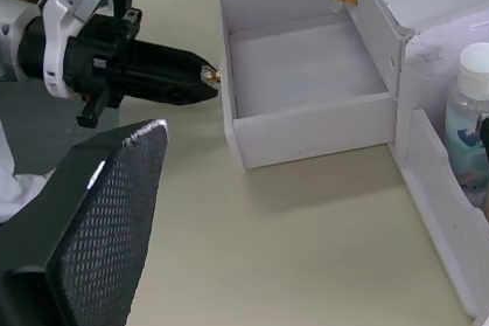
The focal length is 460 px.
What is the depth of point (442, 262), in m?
0.264
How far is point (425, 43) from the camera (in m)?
0.235
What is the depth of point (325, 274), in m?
0.273
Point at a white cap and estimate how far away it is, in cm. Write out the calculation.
Position in the image: (483, 60)
Edge pixels: (481, 99), (486, 42)
Span in the image = √((486 − 481)² + (99 − 42)²) = 57 px
Physical span ≈ 2.8 cm
Distance from the camera = focal length × physical span / span in the image = 460 × 2.8 / 57 = 22.6 cm
